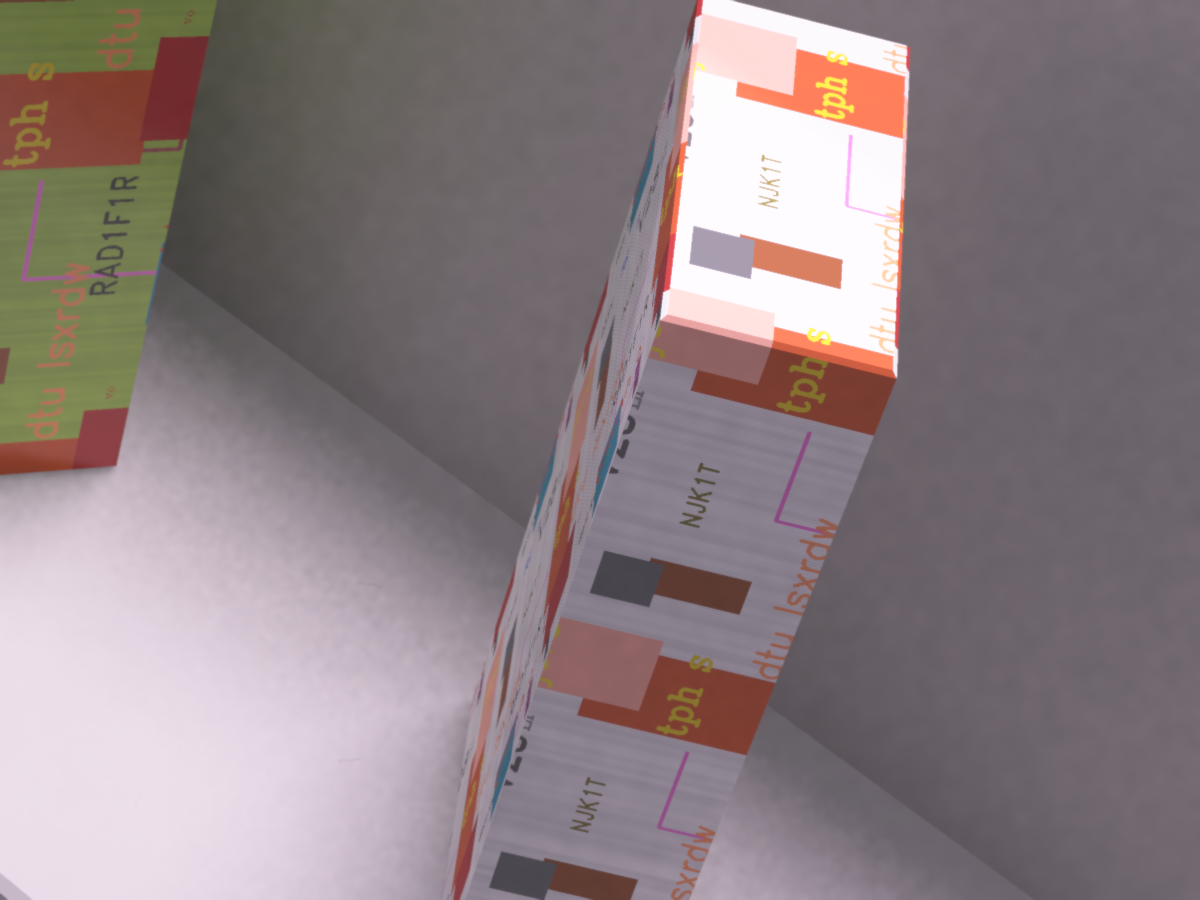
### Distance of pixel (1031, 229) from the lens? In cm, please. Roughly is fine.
66

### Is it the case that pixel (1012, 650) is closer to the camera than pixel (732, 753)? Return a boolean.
False

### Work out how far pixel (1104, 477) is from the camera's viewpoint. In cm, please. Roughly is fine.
67

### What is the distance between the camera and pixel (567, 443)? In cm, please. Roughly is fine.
66

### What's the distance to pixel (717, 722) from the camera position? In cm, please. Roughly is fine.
61

